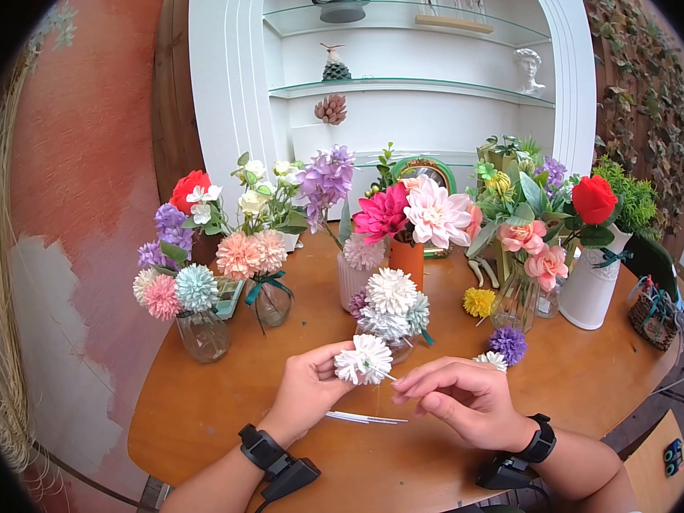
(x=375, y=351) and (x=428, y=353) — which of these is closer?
(x=375, y=351)

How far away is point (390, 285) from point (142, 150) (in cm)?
89.2

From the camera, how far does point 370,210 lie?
0.375 metres

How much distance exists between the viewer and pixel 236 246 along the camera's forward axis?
0.337m

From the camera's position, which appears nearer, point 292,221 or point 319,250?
point 292,221

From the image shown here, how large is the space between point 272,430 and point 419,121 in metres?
0.747

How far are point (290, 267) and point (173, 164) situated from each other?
2.044ft

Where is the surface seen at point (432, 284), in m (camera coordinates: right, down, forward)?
(0.192, 0.059, 0.530)

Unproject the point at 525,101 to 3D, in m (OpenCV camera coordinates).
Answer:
(0.552, -0.485, 0.552)

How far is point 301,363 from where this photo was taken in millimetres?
267

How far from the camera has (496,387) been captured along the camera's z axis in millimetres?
167

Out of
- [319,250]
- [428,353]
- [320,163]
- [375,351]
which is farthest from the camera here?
[319,250]

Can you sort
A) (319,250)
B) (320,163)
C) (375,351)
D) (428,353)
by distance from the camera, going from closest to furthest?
(375,351), (320,163), (428,353), (319,250)

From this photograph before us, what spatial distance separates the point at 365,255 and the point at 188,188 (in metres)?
0.270

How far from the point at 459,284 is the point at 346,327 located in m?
0.258

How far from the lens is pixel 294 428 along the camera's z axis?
0.225 metres

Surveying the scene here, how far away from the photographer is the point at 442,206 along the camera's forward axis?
0.328m

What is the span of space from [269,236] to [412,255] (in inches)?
8.74

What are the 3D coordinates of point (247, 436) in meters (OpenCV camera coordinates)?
(-0.101, 0.186, 0.215)

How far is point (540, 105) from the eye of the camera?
53.7 cm

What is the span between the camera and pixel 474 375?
173 mm

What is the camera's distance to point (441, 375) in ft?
0.588
